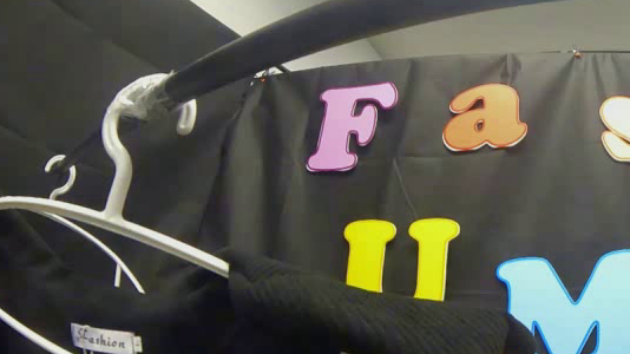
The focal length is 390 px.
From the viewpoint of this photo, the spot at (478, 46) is 93.4 inches away.
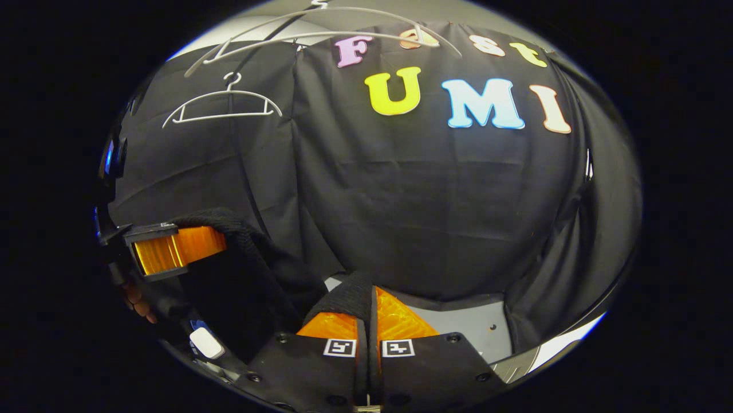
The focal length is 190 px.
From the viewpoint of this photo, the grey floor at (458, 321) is 28.9 inches away.
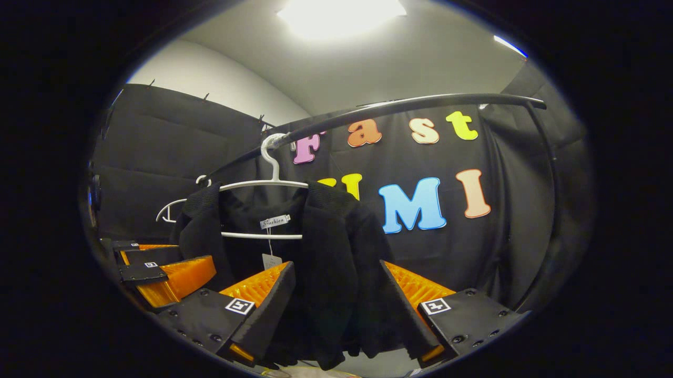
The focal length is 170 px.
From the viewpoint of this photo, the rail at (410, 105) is 6.5 inches away.
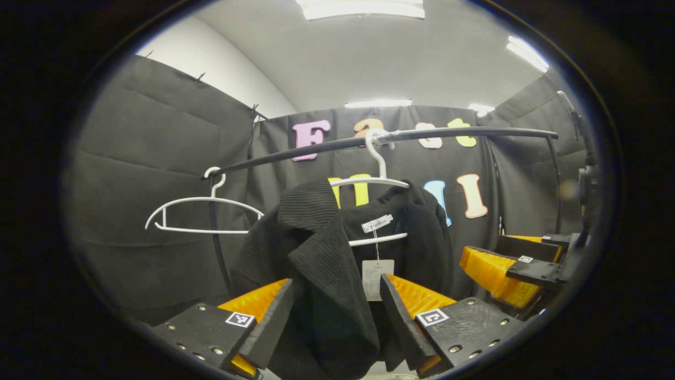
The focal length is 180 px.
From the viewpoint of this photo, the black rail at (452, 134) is 9.5 inches away.
